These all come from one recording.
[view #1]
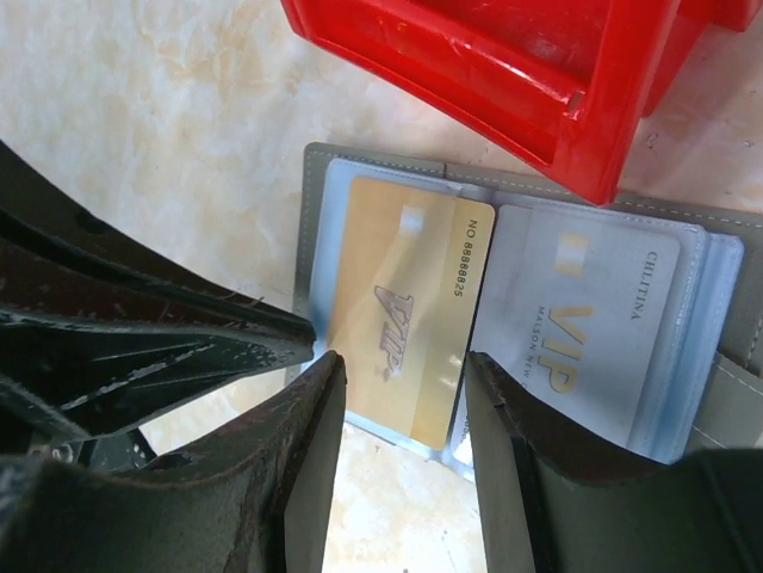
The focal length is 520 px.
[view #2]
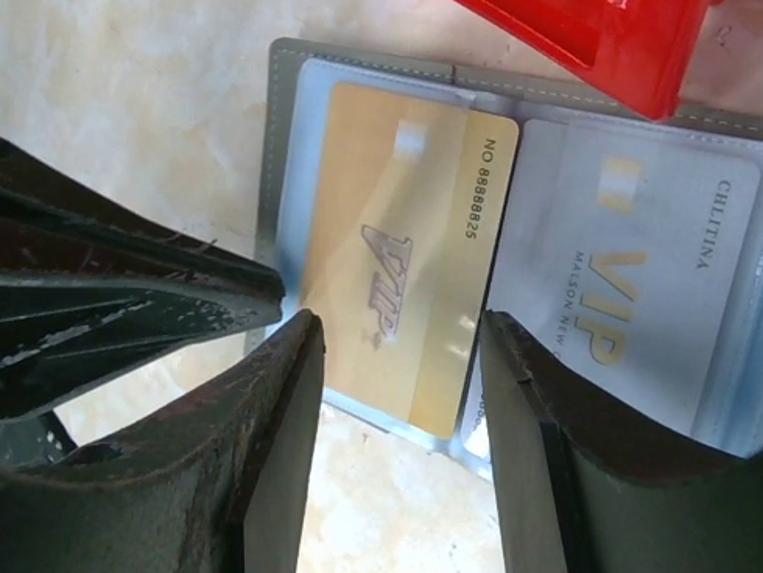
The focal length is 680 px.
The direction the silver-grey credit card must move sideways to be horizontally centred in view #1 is left.
